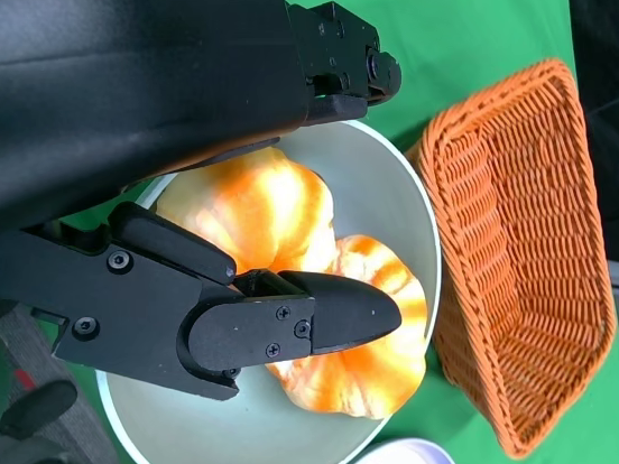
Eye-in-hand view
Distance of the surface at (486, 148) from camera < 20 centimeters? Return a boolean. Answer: False
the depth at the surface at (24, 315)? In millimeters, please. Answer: 824 millimeters.
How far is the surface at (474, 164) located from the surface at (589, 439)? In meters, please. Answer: 0.459 meters.
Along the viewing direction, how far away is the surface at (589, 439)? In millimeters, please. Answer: 585 millimeters.
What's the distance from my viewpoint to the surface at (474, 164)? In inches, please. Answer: 15.9 inches.
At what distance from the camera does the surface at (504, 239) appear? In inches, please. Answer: 17.0 inches.
